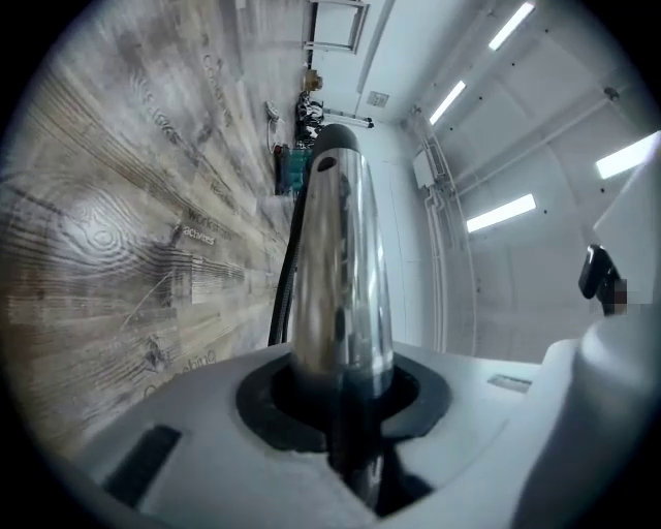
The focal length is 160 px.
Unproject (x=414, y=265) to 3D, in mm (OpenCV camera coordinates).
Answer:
(1775, 73, 3323)

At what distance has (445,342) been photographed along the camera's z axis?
8.564ft

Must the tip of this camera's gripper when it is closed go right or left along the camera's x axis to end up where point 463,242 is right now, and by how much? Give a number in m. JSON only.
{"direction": "right", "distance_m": 2.642}

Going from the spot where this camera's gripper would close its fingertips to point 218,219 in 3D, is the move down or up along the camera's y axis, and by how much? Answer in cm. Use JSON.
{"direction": "up", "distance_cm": 15.9}

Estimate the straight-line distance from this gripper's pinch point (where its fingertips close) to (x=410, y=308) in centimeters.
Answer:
361.4

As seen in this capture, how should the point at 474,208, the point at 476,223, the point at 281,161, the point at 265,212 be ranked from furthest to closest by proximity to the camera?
1. the point at 474,208
2. the point at 476,223
3. the point at 281,161
4. the point at 265,212

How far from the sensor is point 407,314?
3155mm

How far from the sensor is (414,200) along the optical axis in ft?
11.60

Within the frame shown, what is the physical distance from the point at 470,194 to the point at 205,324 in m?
4.22

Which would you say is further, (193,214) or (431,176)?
(431,176)

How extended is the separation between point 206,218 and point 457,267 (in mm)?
3985

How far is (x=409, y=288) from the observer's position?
3.23m

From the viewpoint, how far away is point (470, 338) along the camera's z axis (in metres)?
2.50

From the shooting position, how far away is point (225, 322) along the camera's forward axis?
1.128 feet

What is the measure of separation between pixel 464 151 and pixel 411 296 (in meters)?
3.50

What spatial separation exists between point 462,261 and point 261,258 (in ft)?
12.12

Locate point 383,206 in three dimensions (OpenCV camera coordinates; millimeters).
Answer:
(1071, -1254, 3335)

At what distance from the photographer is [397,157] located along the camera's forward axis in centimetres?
362.1

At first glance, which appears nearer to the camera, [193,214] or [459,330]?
[193,214]

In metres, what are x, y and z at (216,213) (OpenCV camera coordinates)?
(-0.292, -0.119, 0.320)

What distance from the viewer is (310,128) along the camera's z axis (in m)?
2.68

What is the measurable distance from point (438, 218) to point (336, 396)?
4074mm

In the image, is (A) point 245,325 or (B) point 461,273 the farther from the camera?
(B) point 461,273

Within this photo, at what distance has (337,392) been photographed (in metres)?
0.06

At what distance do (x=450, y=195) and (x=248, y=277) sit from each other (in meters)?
3.85

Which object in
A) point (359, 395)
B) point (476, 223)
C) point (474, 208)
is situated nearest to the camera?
point (359, 395)

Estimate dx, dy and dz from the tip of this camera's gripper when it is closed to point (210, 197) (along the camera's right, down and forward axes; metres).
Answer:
(-0.295, -0.199, 0.176)
